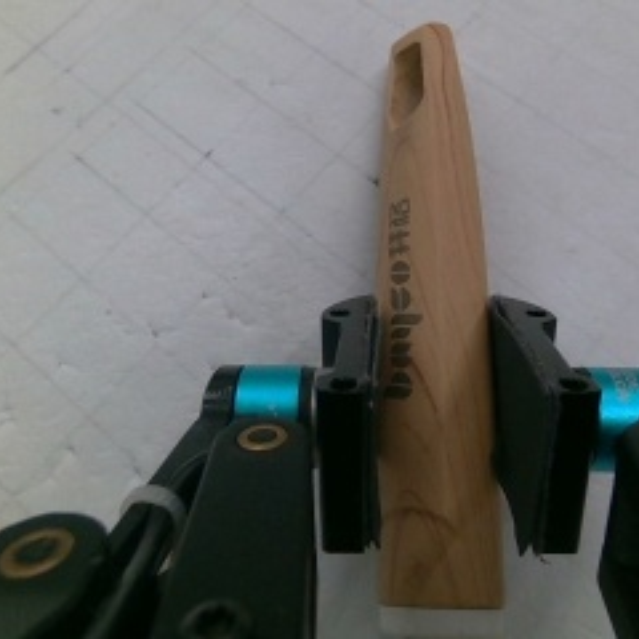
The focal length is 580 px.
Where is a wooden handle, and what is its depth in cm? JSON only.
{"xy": [443, 560], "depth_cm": 8.2}
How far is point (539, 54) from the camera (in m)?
0.146
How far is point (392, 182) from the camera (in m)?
0.102
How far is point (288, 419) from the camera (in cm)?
7.1
